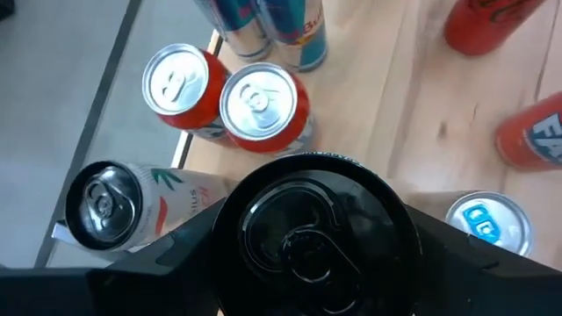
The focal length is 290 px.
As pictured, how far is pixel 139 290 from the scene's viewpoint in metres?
0.05

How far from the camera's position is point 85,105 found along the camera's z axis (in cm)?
146.2

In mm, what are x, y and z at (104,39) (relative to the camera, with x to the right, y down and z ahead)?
(-942, -641, 1485)

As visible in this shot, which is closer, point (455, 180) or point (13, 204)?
point (455, 180)

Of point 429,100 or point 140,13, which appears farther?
point 140,13

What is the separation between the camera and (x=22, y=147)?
1517 millimetres

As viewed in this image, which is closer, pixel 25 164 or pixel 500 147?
pixel 500 147

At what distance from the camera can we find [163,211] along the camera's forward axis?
18.0cm

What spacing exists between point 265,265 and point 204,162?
10.43 inches

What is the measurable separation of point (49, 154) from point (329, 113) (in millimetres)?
1732

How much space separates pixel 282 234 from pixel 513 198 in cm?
32.8

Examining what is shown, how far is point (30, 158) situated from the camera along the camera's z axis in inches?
58.96

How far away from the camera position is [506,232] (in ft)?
0.59

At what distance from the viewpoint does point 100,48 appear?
148.4 cm

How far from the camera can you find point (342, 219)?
77 millimetres

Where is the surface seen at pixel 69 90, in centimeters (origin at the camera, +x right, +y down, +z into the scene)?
(-113.5, -37.1, 149.5)

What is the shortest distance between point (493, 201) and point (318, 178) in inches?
6.63
